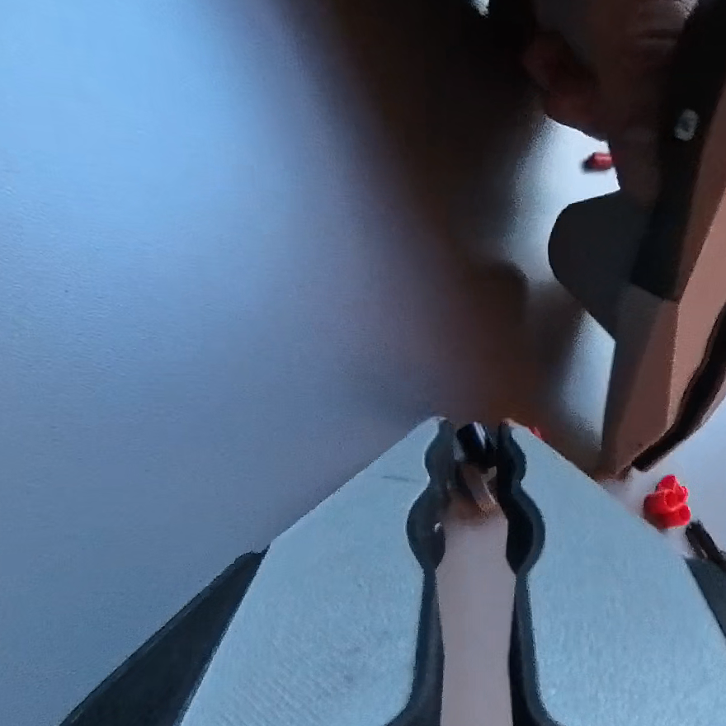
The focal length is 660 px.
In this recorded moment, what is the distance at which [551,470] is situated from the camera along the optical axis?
0.361 feet

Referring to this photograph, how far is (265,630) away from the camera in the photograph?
8.1 cm

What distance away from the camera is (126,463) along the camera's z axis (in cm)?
13.1

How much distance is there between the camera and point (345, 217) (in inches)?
7.01

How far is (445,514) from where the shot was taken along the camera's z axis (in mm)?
162

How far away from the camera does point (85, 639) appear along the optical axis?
0.116m

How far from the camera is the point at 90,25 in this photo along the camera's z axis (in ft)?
0.526

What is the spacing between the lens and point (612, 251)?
0.185m
